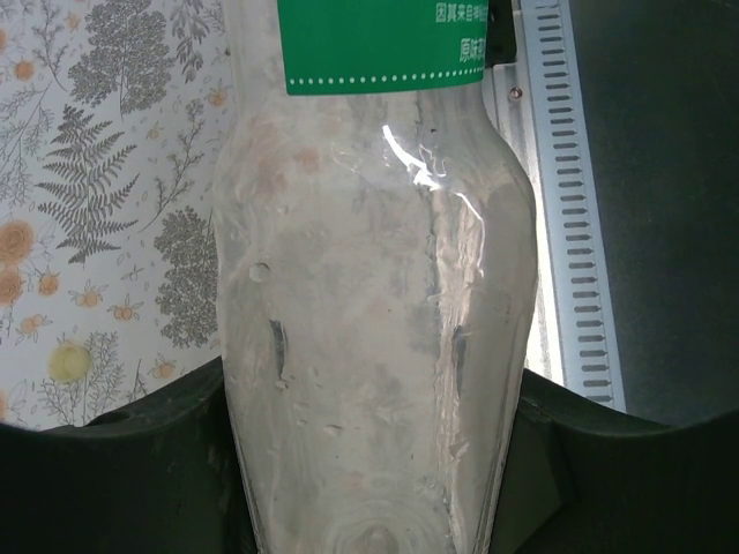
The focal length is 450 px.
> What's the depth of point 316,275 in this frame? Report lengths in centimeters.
Depth: 6.6 centimeters.
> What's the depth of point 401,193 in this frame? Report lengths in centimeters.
Depth: 6.3 centimeters.
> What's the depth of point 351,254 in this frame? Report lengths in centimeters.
Depth: 6.4 centimeters.
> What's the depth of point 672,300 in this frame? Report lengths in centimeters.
Depth: 33.4 centimeters.
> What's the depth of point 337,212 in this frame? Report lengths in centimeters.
Depth: 6.3 centimeters.
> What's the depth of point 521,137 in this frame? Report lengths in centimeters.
Depth: 37.1 centimeters.
